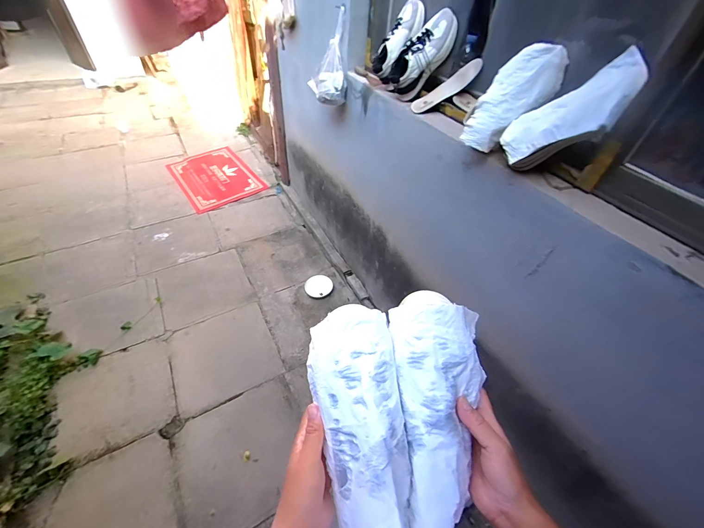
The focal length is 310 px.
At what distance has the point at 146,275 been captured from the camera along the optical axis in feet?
6.491

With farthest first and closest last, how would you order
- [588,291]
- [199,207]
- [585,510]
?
1. [199,207]
2. [585,510]
3. [588,291]

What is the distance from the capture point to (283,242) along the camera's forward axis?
7.526 feet

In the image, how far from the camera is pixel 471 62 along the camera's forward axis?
94.6cm

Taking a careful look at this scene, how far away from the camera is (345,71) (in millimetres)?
1309

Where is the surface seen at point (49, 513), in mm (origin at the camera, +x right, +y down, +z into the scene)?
(-1158, 956, 1189)

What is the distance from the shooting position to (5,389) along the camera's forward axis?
1417 mm

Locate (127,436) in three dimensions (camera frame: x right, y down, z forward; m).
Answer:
(-0.996, 0.766, 1.377)

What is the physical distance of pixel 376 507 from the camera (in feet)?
0.976

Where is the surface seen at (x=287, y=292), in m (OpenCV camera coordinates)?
(-0.413, 0.186, 1.995)

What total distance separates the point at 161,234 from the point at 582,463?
2579 millimetres

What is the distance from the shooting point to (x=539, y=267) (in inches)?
31.67

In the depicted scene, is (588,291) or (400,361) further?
(588,291)

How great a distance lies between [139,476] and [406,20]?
2020mm

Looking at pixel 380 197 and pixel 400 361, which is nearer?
pixel 400 361

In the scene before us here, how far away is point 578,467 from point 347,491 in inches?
36.00

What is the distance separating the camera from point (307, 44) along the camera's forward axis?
156.2cm

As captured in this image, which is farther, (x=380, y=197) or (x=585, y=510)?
(x=380, y=197)

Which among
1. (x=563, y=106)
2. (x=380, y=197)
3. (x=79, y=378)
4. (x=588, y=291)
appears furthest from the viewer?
(x=79, y=378)

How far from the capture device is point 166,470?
1296 mm

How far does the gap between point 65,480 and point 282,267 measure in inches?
55.30

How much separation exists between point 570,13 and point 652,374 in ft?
2.768

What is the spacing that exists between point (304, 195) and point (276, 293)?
847mm
